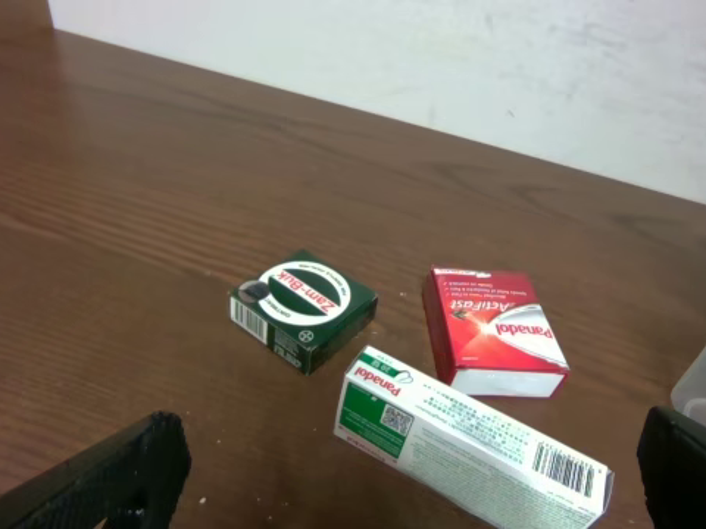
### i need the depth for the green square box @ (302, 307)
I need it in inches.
Approx. 11.0 inches

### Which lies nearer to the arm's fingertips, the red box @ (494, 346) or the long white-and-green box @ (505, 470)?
The long white-and-green box

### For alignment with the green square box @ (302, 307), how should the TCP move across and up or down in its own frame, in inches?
Left: 2.3 inches, then down: 2.9 inches

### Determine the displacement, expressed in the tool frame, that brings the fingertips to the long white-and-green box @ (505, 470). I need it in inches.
Right: 1.7 inches, then down: 3.7 inches, then forward: 2.8 inches

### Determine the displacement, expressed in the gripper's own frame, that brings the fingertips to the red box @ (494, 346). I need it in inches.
Right: 2.1 inches, then down: 3.7 inches, then forward: 6.3 inches

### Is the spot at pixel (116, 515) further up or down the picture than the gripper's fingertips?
Down

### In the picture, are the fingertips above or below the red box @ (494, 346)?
Below

